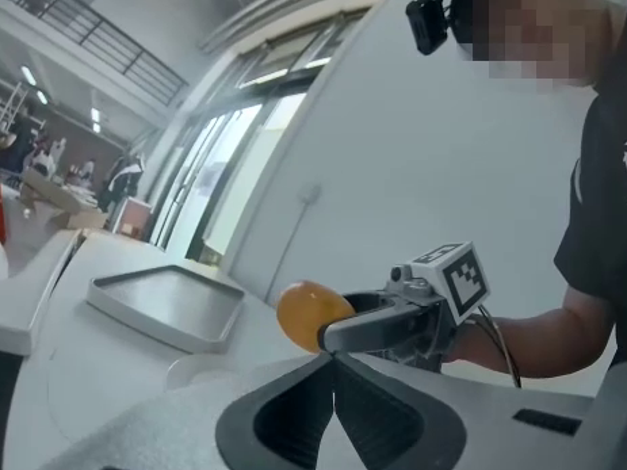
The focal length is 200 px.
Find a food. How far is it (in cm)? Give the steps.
Pixel: (310, 309)
Edges: (286, 336), (331, 289)
Apparent size = √((331 - 286)² + (336 - 289)²) = 65 px
Physical size ≈ 6.3 cm
Depth = focal length × physical size / apparent size = 200 × 6.3 / 65 = 19.4 cm
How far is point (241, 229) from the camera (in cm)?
104.4
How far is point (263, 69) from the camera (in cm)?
256.4
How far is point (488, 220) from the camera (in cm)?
57.9
